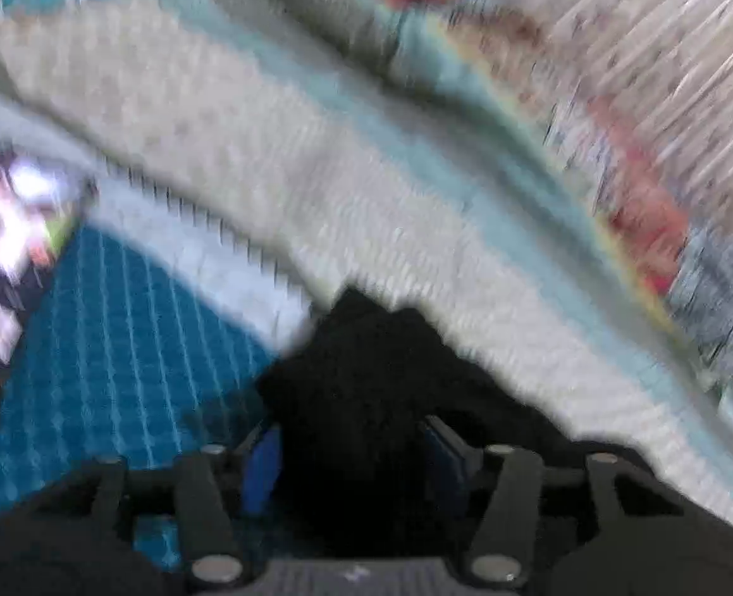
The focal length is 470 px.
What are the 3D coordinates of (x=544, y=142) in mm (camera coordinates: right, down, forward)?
(276, -243, 668)

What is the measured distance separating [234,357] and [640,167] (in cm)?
88.1

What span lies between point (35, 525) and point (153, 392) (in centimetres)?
12.3

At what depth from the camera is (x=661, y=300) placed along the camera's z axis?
0.797m

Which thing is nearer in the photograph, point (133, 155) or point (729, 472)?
point (133, 155)

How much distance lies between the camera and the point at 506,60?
29.97 inches

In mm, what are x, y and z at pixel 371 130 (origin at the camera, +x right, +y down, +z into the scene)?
(6, -190, 512)

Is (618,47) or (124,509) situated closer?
(124,509)

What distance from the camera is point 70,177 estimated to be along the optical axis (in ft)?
0.734

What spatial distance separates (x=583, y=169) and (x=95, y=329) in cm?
73.1

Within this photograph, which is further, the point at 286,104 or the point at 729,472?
the point at 729,472

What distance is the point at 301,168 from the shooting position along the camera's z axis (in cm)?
36.6

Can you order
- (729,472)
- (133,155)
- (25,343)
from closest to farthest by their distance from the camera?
(25,343), (133,155), (729,472)

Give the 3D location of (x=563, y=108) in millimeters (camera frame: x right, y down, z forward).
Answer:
(346, -335, 730)

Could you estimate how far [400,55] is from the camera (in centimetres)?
63.6

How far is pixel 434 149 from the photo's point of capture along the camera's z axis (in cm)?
58.9

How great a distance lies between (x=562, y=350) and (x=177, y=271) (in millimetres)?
391

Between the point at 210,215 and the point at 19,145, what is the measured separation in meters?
0.131

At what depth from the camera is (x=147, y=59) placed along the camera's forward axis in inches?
13.66

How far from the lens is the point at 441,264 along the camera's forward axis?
40.1 cm

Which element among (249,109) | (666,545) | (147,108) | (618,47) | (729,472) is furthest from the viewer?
(618,47)

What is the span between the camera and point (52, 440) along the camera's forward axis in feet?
0.459

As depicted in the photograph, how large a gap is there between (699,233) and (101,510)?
1096mm
